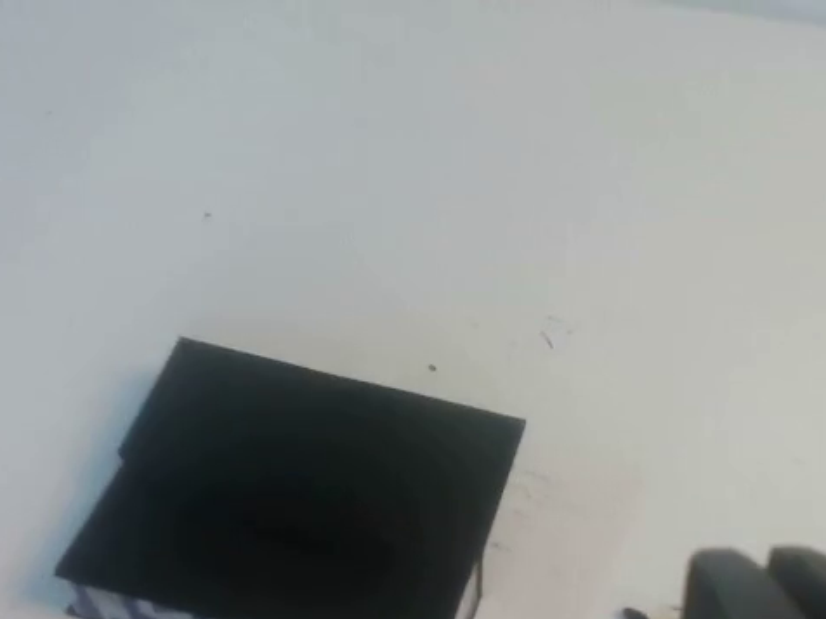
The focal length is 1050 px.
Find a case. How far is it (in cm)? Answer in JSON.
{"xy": [299, 512], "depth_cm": 42.9}
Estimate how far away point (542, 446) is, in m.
0.485
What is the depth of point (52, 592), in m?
0.471
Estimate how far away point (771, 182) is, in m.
0.571
